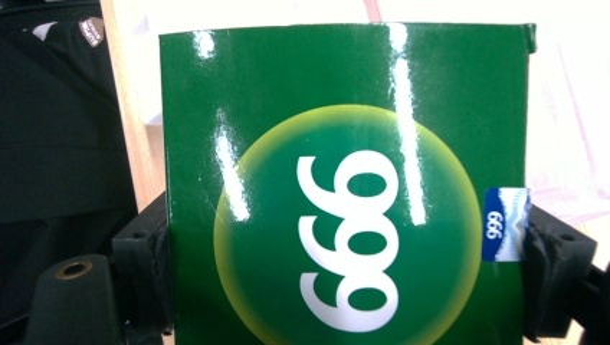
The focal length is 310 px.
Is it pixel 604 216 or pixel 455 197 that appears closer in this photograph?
pixel 455 197

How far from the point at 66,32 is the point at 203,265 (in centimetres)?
37.3

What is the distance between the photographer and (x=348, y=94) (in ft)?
0.21

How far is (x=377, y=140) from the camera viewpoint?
0.06m

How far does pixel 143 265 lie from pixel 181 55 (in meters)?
0.04

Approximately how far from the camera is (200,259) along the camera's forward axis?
0.07 meters

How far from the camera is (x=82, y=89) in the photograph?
11.54 inches

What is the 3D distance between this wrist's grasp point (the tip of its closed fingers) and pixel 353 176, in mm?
48

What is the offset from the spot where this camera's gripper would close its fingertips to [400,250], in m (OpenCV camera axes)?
(0.012, 0.010, -0.046)

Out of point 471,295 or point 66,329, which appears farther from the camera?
point 471,295

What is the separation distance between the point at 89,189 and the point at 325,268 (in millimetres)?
276

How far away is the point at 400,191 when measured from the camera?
0.07 metres

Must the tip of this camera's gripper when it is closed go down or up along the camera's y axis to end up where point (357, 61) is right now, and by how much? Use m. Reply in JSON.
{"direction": "up", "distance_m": 0.029}

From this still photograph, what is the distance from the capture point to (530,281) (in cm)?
6.8

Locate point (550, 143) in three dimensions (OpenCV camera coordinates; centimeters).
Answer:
(25.3, -3.0, 31.9)

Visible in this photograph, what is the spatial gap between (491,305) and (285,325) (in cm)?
4.6

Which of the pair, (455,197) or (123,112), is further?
(123,112)

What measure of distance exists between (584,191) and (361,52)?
0.38 meters

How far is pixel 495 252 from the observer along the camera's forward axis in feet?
0.22

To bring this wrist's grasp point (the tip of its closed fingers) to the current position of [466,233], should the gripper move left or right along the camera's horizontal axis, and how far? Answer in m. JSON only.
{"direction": "right", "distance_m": 0.026}

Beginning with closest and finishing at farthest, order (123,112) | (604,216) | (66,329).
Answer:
(66,329)
(123,112)
(604,216)

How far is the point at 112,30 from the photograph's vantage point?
26.7 centimetres

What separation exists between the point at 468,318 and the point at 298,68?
6.6cm

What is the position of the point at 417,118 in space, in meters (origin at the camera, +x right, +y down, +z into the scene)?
(0.023, -0.011, 0.064)

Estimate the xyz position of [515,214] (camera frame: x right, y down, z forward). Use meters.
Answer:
(0.045, 0.009, 0.067)

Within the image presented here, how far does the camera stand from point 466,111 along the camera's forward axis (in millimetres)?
64

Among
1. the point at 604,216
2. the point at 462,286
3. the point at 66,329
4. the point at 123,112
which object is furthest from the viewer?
the point at 604,216
